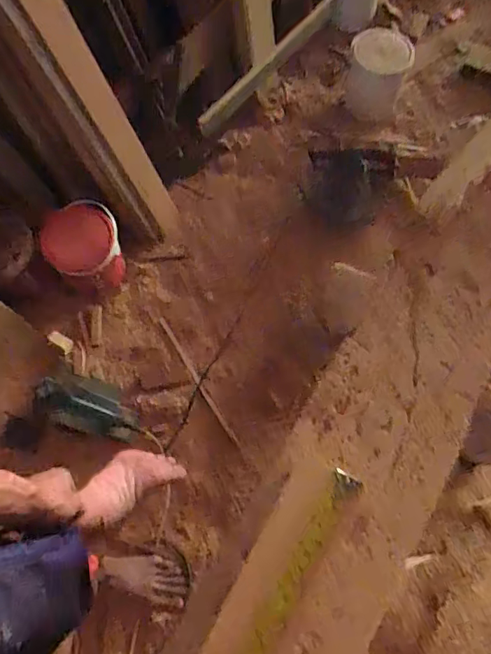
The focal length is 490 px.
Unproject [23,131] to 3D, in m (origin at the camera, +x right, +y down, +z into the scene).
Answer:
(-0.522, -0.461, 1.159)

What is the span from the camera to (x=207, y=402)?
49.80 inches

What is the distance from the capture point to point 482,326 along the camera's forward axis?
50.2 cm

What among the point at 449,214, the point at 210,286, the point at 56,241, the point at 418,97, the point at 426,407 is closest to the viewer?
the point at 426,407

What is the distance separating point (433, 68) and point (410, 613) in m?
1.69

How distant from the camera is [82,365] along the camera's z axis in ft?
4.24

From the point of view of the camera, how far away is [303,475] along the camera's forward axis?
349mm

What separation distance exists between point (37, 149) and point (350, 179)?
3.059 feet

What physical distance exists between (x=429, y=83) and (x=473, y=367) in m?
1.60

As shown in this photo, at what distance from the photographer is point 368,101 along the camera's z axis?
5.028ft

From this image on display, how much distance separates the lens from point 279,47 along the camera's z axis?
1.57 meters

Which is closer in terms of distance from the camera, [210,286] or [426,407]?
[426,407]

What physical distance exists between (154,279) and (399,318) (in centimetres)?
103.5

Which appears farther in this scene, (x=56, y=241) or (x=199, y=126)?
(x=199, y=126)

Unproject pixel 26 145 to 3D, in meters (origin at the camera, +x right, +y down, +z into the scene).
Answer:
(-0.533, -0.441, 1.201)

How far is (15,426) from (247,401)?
1.836ft

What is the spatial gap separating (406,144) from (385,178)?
12.2cm

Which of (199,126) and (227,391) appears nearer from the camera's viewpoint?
(227,391)

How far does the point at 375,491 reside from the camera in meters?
0.44

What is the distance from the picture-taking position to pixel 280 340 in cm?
128.8

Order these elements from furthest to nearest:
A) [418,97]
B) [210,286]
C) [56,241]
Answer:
1. [418,97]
2. [210,286]
3. [56,241]

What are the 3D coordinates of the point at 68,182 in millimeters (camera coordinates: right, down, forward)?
(-464, -378, 1293)

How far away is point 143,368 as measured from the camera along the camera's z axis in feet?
4.26
